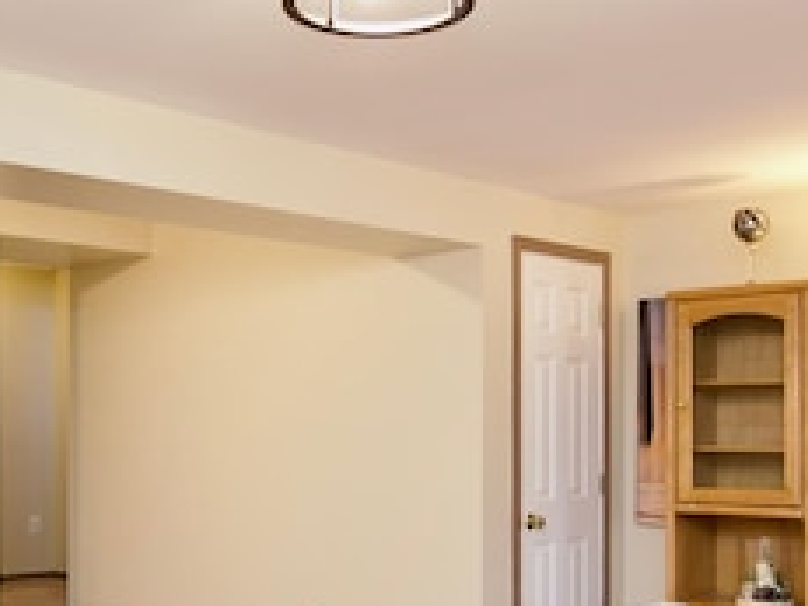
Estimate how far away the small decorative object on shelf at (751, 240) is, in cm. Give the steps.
Edge pixels: (763, 209), (745, 280)
Physical size ≈ 31.9 cm
Size in pixels = √((763 − 745)² + (280 − 209)²) = 73 px
Focal length ≈ 1230 px
Distance from the camera = focal length × physical size / size in pixels = 1230 × 31.9 / 73 = 537.5 cm
